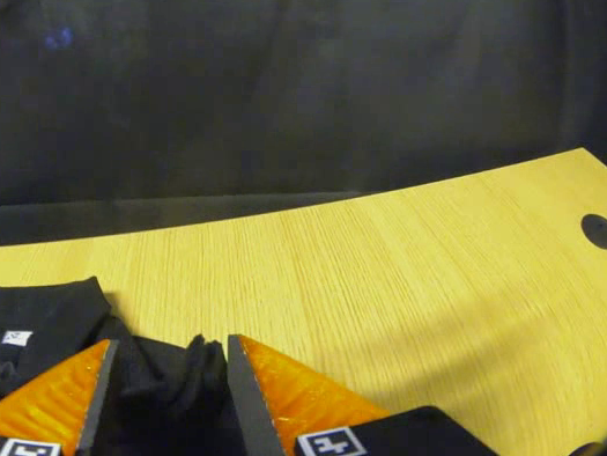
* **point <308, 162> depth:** 18 inches.
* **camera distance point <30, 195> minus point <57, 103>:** 2 inches.
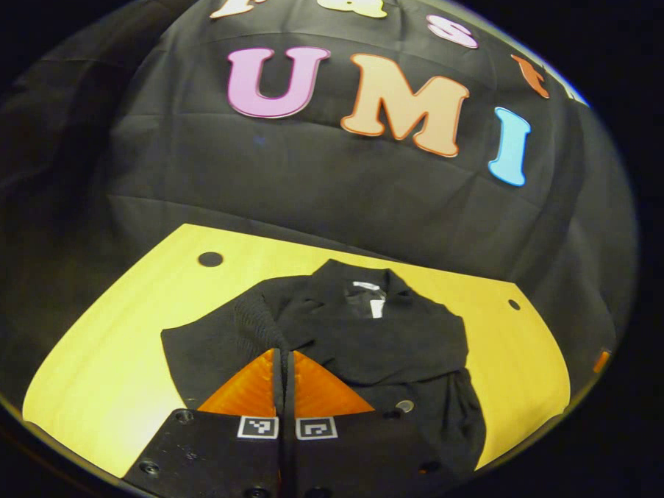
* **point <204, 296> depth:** 12 inches.
